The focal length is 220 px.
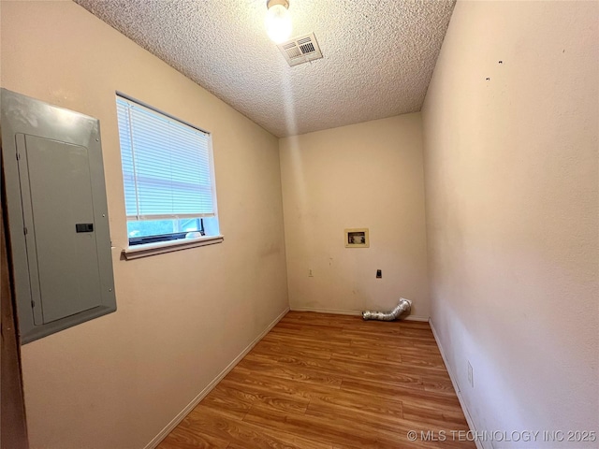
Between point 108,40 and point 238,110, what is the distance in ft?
4.02

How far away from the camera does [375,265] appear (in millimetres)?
2992

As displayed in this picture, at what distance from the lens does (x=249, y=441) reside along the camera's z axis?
1.37 m

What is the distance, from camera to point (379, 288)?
2.98 metres

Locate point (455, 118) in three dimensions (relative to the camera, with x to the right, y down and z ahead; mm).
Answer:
(971, -662, 1388)

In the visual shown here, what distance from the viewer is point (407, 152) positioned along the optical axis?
2.78 meters

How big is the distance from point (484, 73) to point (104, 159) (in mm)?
1906

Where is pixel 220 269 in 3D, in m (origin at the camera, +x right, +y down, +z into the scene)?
(-0.72, 0.41, 2.03)

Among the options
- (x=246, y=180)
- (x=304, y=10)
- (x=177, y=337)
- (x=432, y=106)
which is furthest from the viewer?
(x=246, y=180)

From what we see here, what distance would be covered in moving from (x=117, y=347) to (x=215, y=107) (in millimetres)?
1981

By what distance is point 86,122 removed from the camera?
1.13 meters

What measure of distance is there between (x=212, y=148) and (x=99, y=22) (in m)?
0.96

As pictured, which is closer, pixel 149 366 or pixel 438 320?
pixel 149 366

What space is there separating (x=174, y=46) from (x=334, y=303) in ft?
10.4

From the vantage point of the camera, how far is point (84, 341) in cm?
110

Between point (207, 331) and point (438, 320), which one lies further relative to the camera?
point (438, 320)

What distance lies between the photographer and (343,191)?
308cm

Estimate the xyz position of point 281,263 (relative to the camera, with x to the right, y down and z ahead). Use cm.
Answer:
(-26, 56, 323)

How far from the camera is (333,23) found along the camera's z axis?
1.37m

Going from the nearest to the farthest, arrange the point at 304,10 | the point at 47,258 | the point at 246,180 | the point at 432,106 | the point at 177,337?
the point at 47,258 → the point at 304,10 → the point at 177,337 → the point at 432,106 → the point at 246,180

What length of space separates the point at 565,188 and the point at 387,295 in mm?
2637

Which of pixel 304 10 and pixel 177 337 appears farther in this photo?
pixel 177 337

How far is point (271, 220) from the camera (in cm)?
304
